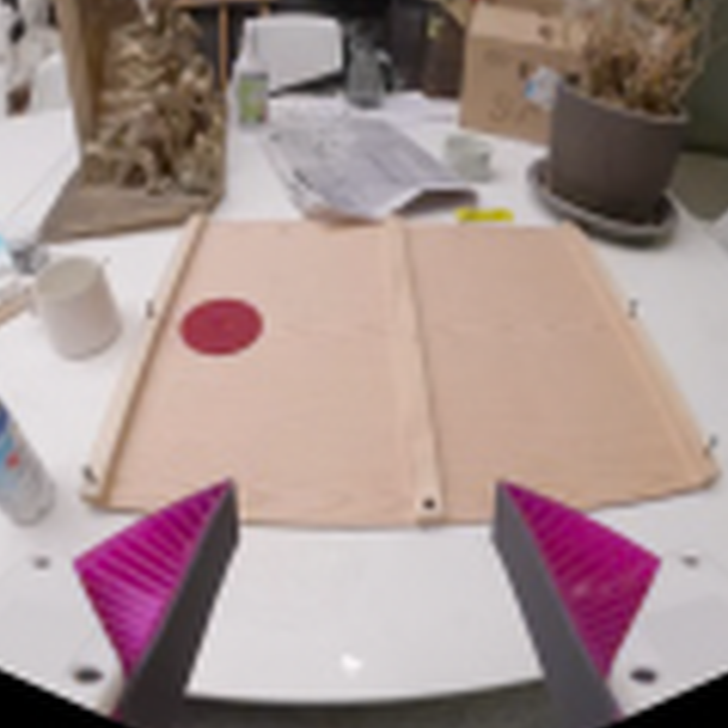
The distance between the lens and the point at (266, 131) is 96.2 cm.
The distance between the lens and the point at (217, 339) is 55.2 cm.
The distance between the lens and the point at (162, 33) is 75.3 cm.
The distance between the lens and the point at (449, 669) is 32.7 cm.
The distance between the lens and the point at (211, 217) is 74.2 cm.
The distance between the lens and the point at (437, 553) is 39.7 cm.
